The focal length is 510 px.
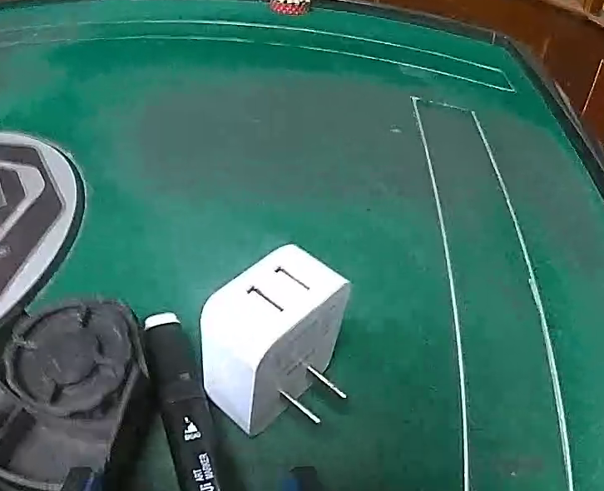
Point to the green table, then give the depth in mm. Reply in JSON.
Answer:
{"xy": [364, 161], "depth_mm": 279}

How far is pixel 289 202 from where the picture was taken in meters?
0.244

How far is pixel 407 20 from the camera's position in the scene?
0.495m

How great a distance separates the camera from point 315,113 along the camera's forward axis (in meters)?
0.314

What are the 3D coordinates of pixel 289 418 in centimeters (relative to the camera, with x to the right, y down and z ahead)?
(-0.3, 5.6, 16.0)

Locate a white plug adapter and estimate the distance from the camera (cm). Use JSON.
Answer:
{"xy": [273, 336], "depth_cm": 12.5}

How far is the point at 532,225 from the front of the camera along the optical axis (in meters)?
0.262

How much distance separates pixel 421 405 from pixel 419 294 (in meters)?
0.053

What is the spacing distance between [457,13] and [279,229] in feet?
3.486

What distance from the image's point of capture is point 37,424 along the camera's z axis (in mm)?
121

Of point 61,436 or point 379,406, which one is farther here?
point 379,406

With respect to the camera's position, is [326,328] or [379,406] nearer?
[326,328]

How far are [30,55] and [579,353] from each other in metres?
0.438

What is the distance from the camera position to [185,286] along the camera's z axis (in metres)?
0.197

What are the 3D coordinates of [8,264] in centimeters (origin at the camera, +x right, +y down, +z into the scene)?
(-12.4, 0.4, 19.4)

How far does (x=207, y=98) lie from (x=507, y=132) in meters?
0.205

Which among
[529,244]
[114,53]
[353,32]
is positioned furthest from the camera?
[353,32]

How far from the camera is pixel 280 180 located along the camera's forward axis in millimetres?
256

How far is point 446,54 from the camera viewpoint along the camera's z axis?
0.438 metres
